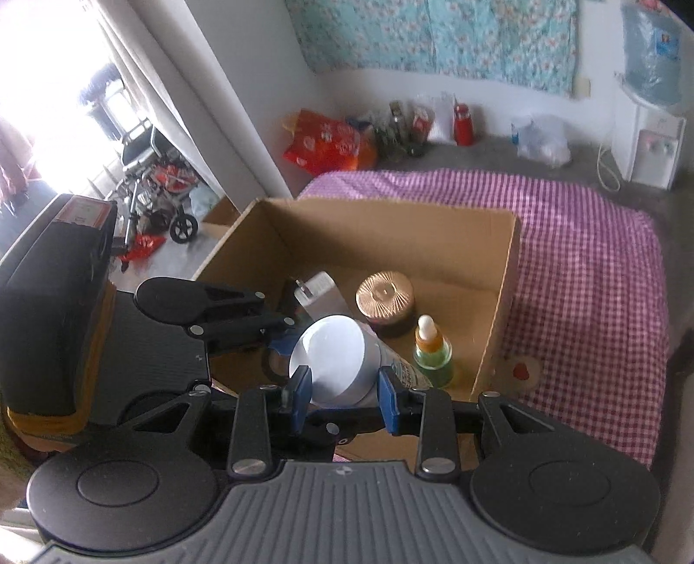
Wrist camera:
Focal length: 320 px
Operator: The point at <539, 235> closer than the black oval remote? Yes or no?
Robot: I'd need a view that shows the black oval remote, and this one doesn't.
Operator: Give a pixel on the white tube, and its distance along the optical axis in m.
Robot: <347, 359>, 0.132 m
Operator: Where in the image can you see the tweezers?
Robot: I'd need a view that shows the tweezers, and this one doesn't.
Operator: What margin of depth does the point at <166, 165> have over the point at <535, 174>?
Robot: Approx. 0.341 m.
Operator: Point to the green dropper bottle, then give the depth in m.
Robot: <431, 347>, 0.226 m
